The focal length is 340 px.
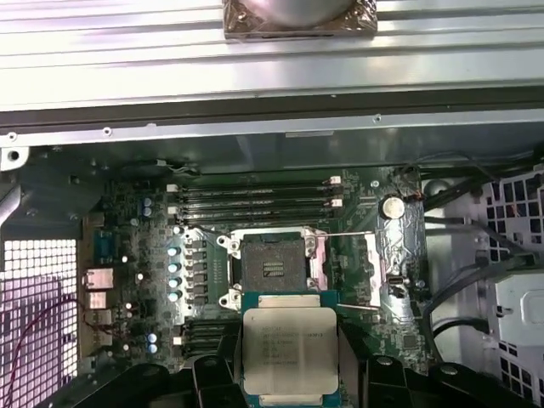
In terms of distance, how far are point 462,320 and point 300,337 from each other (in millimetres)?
239

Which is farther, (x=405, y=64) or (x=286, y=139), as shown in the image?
(x=405, y=64)

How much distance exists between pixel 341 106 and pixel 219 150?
0.11 m

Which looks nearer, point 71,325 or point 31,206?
point 31,206

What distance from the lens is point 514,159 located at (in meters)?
0.31

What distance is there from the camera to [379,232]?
12.37 inches

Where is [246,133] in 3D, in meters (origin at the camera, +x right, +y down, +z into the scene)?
(-0.012, -0.038, 0.173)

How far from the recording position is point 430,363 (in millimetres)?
305

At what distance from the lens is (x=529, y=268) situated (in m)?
0.24

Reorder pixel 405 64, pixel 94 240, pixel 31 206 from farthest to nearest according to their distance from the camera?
pixel 405 64
pixel 94 240
pixel 31 206

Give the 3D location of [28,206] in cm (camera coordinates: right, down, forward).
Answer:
(-14.7, -0.1, 20.3)

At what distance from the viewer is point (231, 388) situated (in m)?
0.10

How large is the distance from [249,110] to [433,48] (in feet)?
0.90

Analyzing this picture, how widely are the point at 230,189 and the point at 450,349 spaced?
0.847 ft

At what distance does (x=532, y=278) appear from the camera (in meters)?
0.23

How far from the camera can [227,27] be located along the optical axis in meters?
0.35

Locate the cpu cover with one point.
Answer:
(374, 270)

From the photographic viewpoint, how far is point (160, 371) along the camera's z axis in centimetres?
10.5
